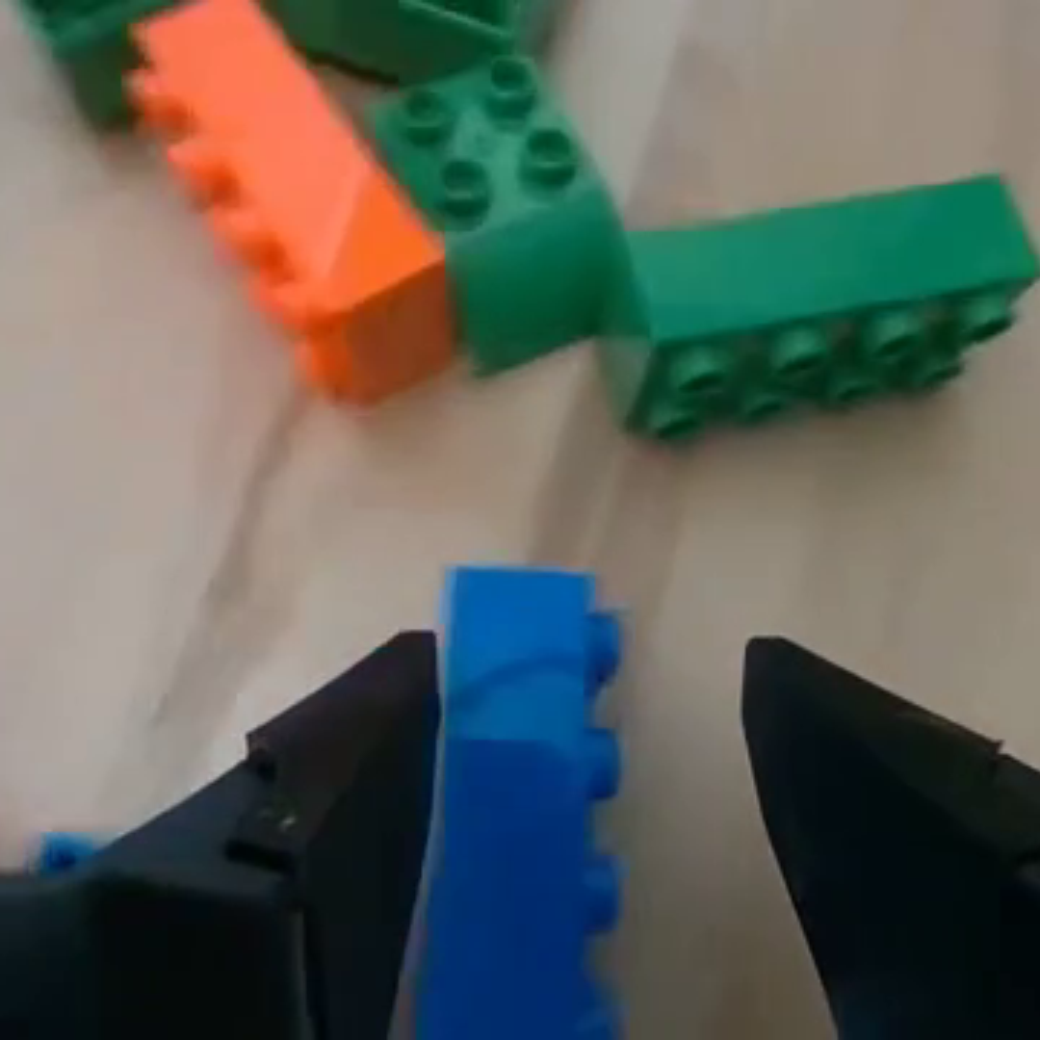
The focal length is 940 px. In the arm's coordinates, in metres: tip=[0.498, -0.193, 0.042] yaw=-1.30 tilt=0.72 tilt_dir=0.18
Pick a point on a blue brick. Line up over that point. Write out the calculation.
Blue brick: at (521, 795)
Spot straight below the gripper: (570, 709)
Gap right in the picture ≈ -0.007 m
Gap up in the picture ≈ -0.010 m
Picture right, in the arm's axes = (cos(yaw), sin(yaw)) = (cos(-1.30), sin(-1.30)) = (0.267, -0.964)
Picture up, in the arm's axes = (-sin(yaw), cos(yaw)) = (0.964, 0.267)
Move = gap right × picture right + gap up × picture up = -0.007 × (0.267, -0.964) + (-0.010) × (0.964, 0.267) = (-0.012, 0.004) m
Goal = tip + move = (0.498, -0.193) + (-0.012, 0.004) = (0.486, -0.189) m
Distance to move = √((-0.012)² + 0.004²) = 0.013 m
Lined up before moving (within 0.02 m)? 0.013 < 0.02, so yes
